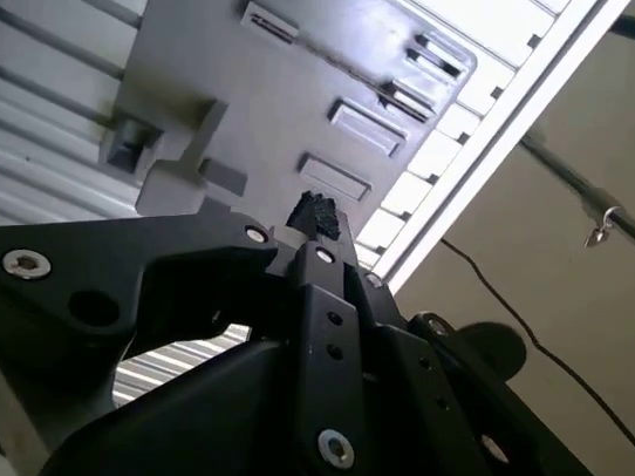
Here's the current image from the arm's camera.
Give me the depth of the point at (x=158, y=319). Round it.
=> 9 centimetres
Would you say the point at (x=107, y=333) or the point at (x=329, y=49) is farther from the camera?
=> the point at (x=329, y=49)
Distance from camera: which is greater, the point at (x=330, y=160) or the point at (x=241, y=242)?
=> the point at (x=330, y=160)
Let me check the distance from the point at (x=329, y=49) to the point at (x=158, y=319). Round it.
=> 27 centimetres
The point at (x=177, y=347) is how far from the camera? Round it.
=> 47 centimetres
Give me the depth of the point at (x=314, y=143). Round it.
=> 36 centimetres
